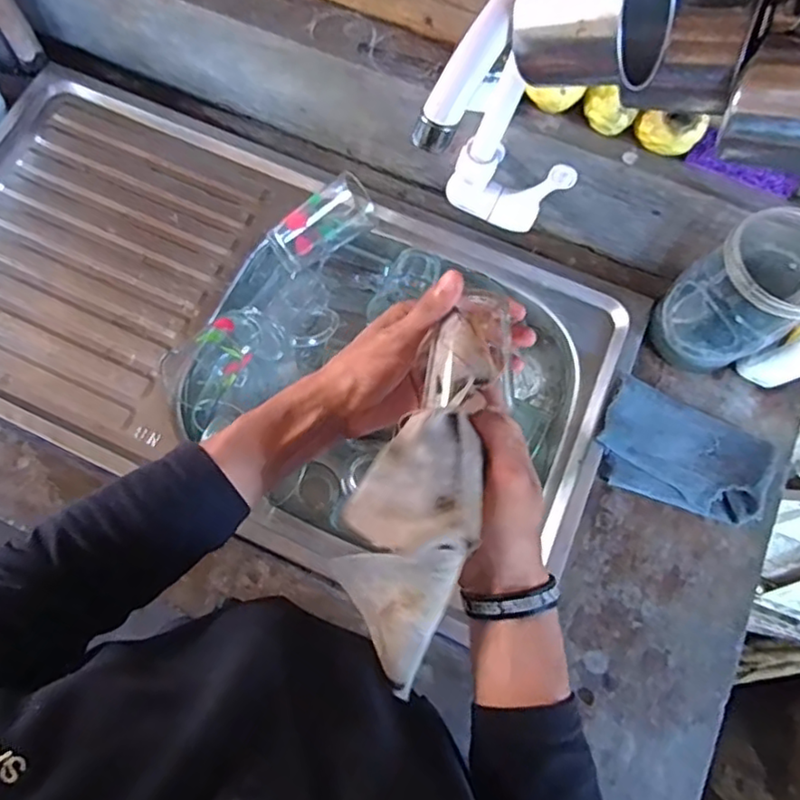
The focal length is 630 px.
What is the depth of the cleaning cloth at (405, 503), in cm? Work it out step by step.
Endpoints: (466, 311), (397, 697)
Real span: about 23.7 cm
Span in pixels = sqrt((466 - 397)^2 + (697 - 311)^2) = 392 px
Depth = focal length * real span / span in pixels = 630 * 23.7 / 392 = 38.1 cm
